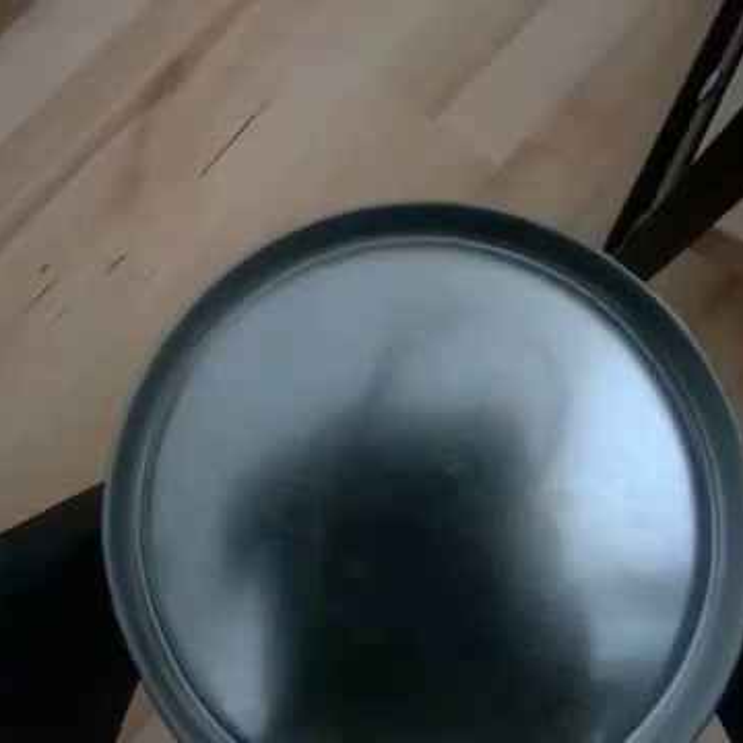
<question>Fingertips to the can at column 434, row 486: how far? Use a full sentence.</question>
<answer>From the fingertips, the distance to the can at column 434, row 486 comes to 3.6 cm.</answer>
